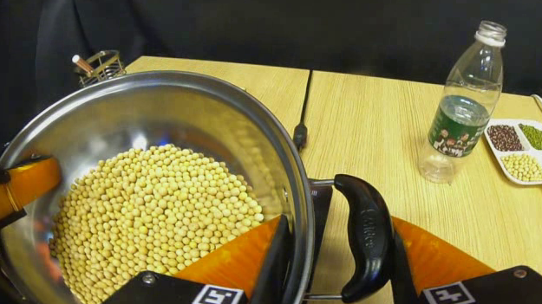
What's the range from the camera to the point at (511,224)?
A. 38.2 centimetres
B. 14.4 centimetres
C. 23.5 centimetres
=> C
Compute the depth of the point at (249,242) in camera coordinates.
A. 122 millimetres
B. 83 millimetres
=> A
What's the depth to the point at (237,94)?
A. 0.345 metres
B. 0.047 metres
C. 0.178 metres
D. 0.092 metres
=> C
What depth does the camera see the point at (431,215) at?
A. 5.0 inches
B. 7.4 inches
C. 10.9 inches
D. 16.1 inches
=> C
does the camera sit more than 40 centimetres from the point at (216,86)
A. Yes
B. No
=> B
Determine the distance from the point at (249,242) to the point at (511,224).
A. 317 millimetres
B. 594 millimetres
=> A
